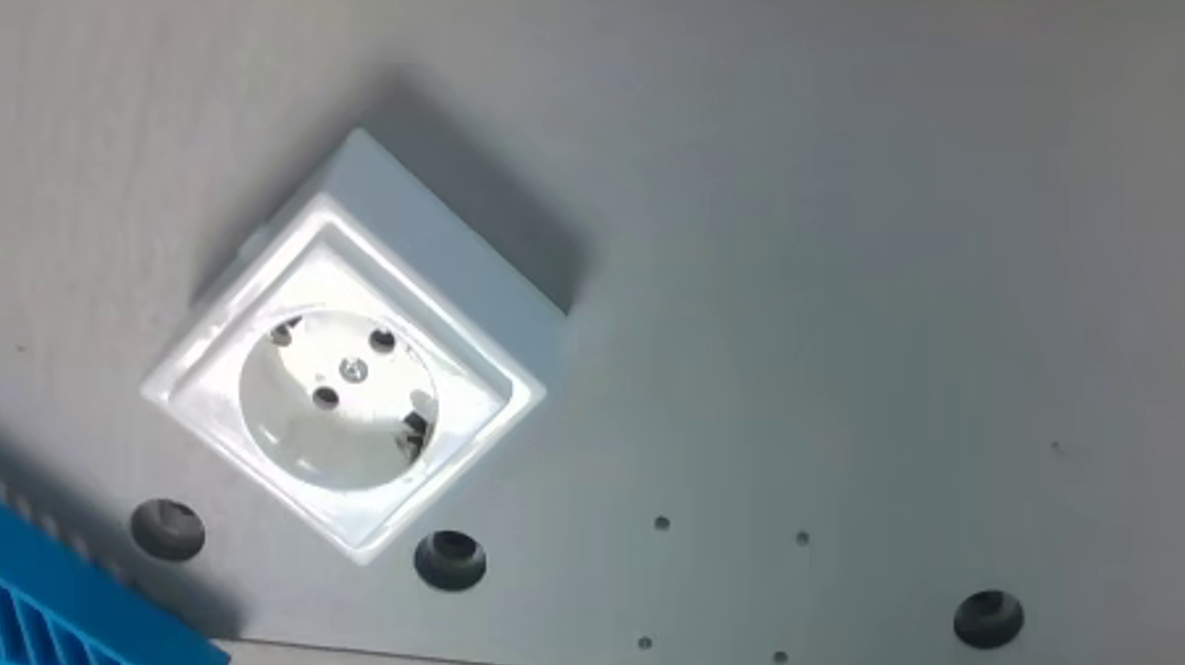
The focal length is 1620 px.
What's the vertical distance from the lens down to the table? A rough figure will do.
About 354 millimetres.
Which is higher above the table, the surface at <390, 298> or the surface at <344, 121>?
The surface at <390, 298>.
